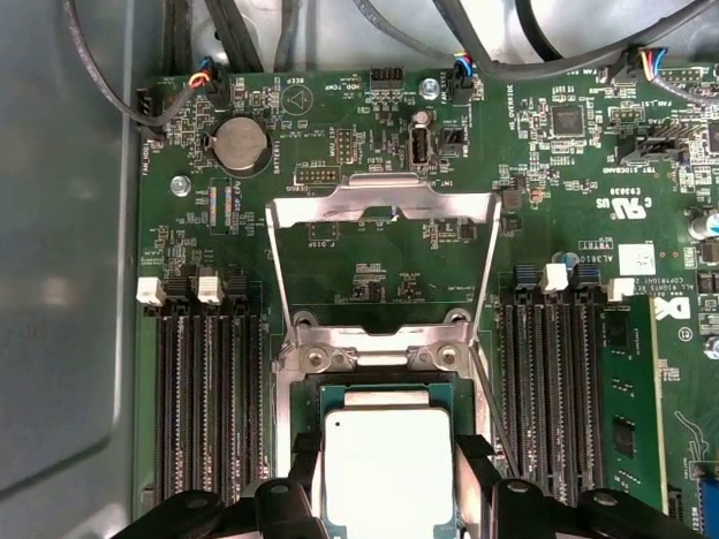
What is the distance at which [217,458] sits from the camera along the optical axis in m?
0.16

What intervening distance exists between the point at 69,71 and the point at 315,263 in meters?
0.10

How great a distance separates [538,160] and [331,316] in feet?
0.32

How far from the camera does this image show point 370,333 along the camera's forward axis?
16.6cm

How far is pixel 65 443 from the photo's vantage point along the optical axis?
0.432 feet

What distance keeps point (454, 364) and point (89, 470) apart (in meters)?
0.12

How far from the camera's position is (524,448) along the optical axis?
159mm

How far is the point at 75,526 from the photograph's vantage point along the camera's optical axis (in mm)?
136

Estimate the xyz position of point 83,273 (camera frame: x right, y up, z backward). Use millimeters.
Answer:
(-88, -1, -144)

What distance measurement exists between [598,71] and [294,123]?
118 mm

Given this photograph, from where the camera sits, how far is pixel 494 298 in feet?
0.54

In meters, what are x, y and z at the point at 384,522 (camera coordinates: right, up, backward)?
(0.008, -0.081, -0.144)

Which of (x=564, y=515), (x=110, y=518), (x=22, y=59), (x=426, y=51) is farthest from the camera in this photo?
(x=426, y=51)

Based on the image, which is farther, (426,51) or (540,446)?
(426,51)

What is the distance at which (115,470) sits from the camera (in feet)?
0.51

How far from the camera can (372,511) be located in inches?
5.69
